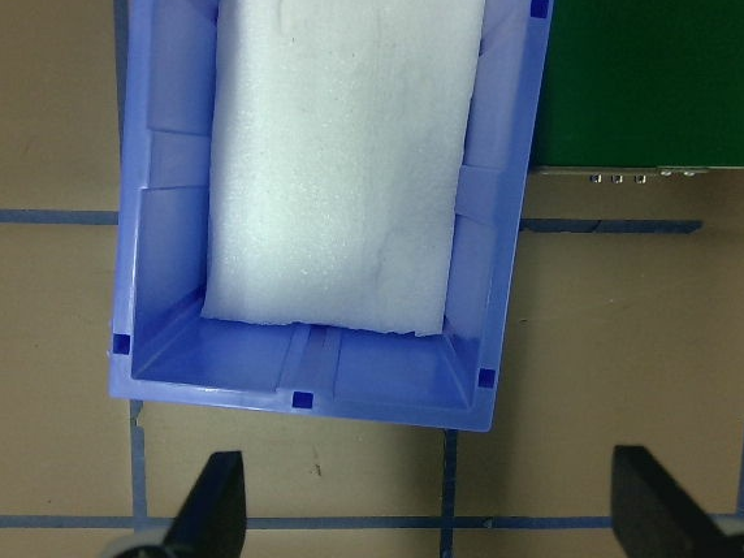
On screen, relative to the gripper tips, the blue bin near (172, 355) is higher.
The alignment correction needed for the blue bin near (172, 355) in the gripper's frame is 13.2 cm left and 2.6 cm down.
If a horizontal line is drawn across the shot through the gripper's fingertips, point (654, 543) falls below it.
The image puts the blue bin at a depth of 34.8 cm.
